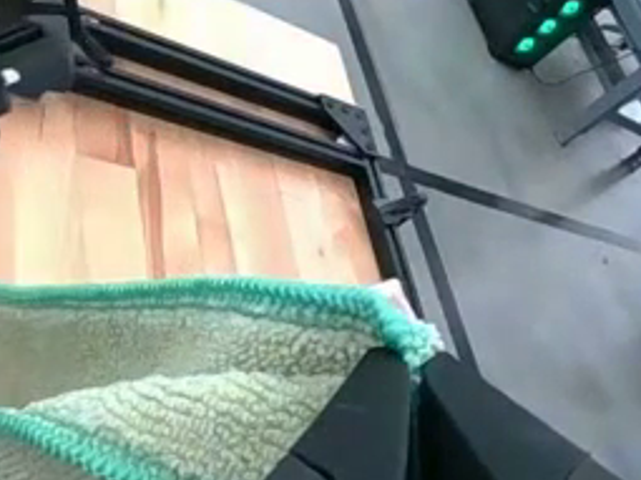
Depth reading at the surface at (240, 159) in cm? 70.7
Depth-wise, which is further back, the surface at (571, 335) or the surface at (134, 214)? surface at (571, 335)
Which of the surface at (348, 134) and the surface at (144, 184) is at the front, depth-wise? surface at (144, 184)
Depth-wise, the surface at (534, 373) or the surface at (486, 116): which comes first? surface at (534, 373)
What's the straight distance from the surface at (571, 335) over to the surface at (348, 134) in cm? 220.3
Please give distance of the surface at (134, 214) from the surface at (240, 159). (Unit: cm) 13.9
